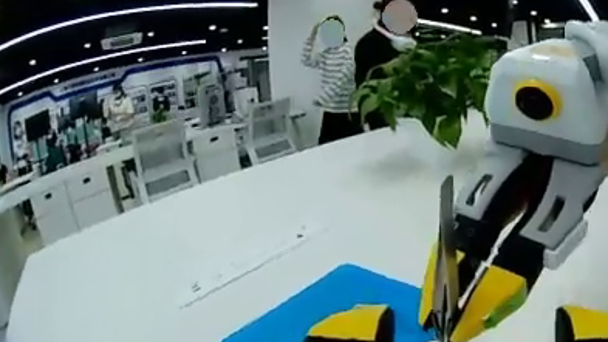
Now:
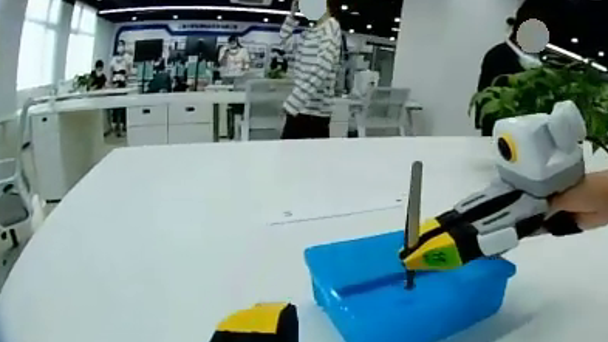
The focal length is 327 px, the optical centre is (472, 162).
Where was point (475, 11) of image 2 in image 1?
[340, 2]
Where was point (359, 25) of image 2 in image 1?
[230, 42]
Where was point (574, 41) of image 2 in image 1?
[444, 11]
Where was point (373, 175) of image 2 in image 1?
[267, 212]
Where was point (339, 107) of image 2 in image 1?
[225, 135]
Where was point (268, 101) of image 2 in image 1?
[158, 148]
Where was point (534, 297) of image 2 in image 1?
hidden
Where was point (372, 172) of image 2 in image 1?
[265, 208]
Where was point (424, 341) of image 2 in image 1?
out of view
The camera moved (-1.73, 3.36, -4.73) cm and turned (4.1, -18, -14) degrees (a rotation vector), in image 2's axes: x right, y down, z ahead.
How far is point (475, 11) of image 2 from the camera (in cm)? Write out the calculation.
Same point in image 1: (340, 2)
Lens distortion: too large to triangulate
Depth by eye ≈ 341.0 cm
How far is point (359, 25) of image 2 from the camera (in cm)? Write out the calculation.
Same point in image 1: (230, 42)
Lens distortion: too large to triangulate
Depth by eye ≈ 553.7 cm
